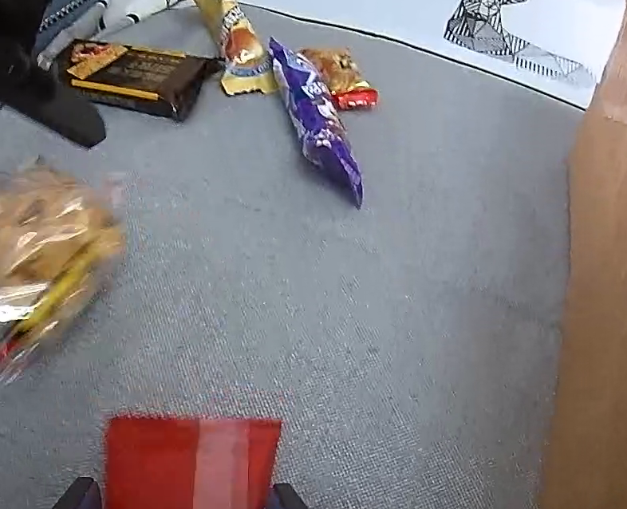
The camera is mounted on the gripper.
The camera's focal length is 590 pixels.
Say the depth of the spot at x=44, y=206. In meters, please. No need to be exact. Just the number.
0.19
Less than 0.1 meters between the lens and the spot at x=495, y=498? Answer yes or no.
no
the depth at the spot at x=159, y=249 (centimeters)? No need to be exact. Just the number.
25
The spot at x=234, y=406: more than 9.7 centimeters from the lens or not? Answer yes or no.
yes
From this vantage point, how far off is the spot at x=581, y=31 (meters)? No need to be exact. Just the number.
0.45
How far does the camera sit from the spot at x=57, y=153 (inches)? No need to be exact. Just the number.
11
